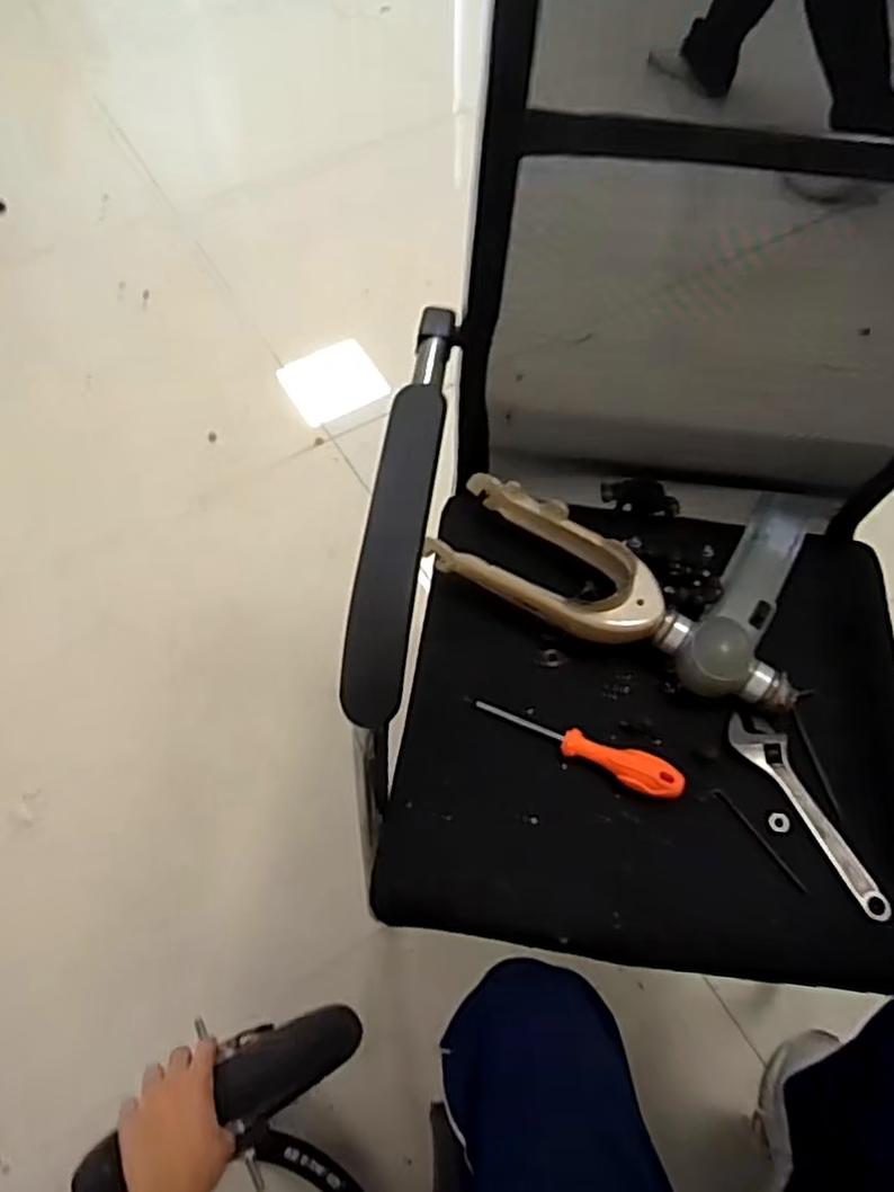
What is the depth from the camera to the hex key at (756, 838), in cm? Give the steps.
Opposite edges: (714, 789), (808, 893)
Actual size parallel to the image plane ≈ 11.8 cm
Apparent size = √((808 - 714)² + (893 - 789)²) = 140 px
Focal length ≈ 770 px
Distance from the camera = focal length · actual size / apparent size = 770 · 11.8 / 140 = 64.9 cm
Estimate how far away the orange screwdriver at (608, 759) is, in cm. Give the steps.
Opposite edges: (474, 702), (685, 791)
Actual size parallel to the image plane ≈ 20.2 cm
Apparent size = √((685 - 474)² + (791 - 702)²) = 229 px
Distance from the camera = focal length · actual size / apparent size = 770 · 20.2 / 229 = 67.9 cm
